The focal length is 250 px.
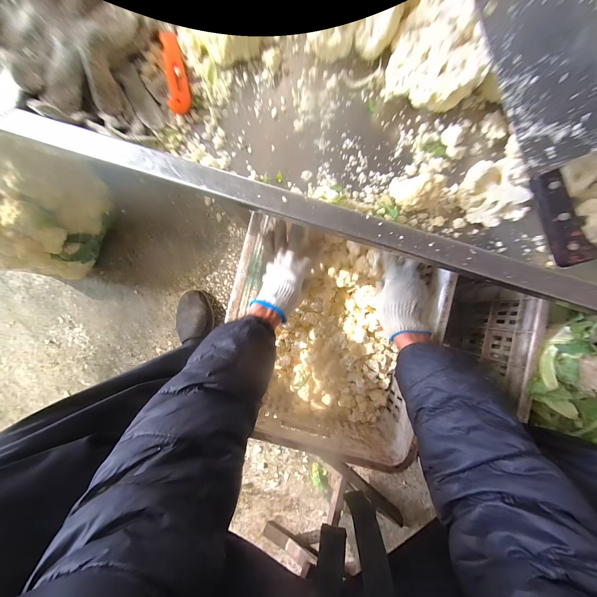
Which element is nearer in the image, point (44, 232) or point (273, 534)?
point (44, 232)

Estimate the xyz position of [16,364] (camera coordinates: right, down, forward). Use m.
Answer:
(-0.829, 0.194, 0.740)

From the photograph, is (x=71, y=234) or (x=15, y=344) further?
(x=15, y=344)

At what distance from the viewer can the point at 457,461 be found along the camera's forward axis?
10.52 inches

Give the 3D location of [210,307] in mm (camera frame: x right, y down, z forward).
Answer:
(-244, 26, 698)

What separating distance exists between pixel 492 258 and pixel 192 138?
14.70 inches

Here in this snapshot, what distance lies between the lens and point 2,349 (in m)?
0.743

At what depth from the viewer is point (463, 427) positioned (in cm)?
27.7

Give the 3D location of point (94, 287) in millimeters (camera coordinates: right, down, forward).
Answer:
(-604, -33, 745)

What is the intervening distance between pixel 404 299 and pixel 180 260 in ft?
2.013

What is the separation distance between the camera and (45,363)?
0.734 m

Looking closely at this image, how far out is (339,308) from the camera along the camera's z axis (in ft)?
1.875

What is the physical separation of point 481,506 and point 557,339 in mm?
329

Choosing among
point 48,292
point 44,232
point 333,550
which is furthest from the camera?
point 48,292

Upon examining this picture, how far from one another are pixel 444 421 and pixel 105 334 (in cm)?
85.7

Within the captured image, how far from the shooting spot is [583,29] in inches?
9.33

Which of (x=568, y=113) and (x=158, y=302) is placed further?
(x=158, y=302)

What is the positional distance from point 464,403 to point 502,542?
11.8cm

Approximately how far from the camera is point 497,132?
306 mm

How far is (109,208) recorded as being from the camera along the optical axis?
698 millimetres

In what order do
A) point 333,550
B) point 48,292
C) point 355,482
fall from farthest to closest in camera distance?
point 48,292, point 355,482, point 333,550

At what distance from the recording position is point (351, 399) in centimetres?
55.3

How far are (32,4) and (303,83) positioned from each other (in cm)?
29.6
